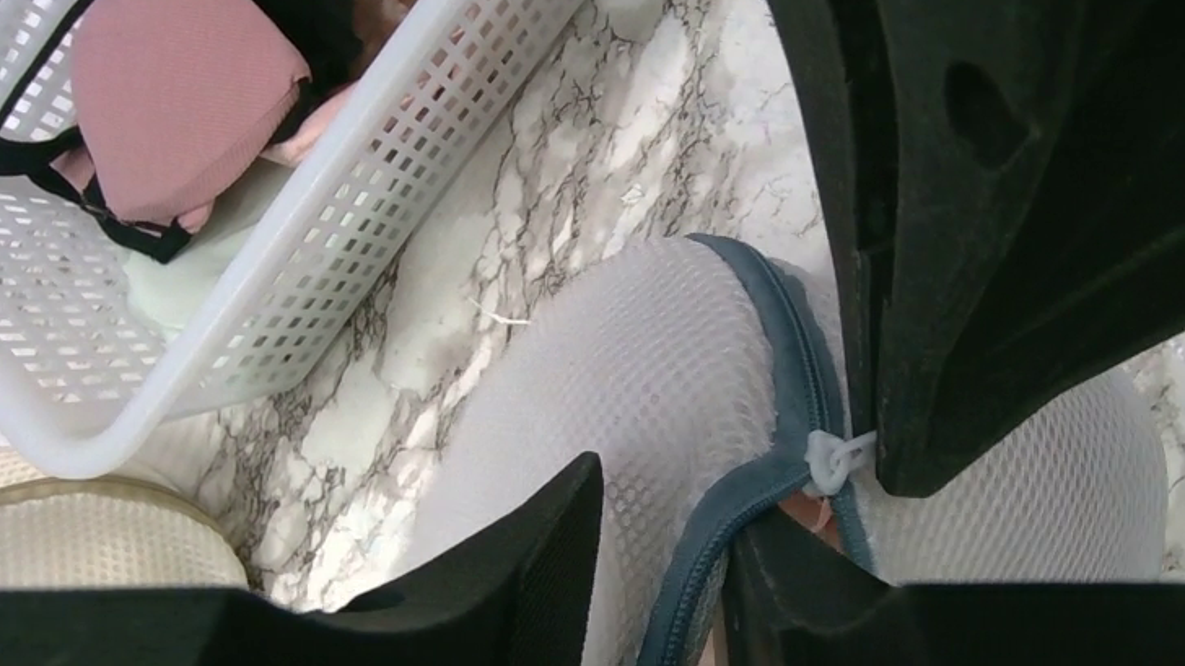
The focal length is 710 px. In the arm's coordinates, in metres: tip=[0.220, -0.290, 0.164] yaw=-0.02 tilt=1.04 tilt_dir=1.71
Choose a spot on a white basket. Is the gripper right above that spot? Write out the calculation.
White basket: at (93, 381)
Spot straight below the gripper: (652, 466)
Offset right in the image: about -0.264 m
Offset up in the image: about 0.038 m
Image right, in the arm's axes = (cos(yaw), sin(yaw)) = (cos(-0.02), sin(-0.02)) = (1.000, -0.020)
Image up, in the arm's axes = (-sin(yaw), cos(yaw)) = (0.020, 1.000)
Move = offset right * image right + offset up * image up = -0.264 * (1.000, -0.020) + 0.038 * (0.020, 1.000) = (-0.263, 0.043) m
Target = tip + move = (0.220, -0.290) + (-0.263, 0.043) = (-0.043, -0.247) m
Distance to move = sqrt((-0.263)^2 + 0.043^2) = 0.266 m
Lined up (within 0.02 m)? 0.266 >= 0.02, so no
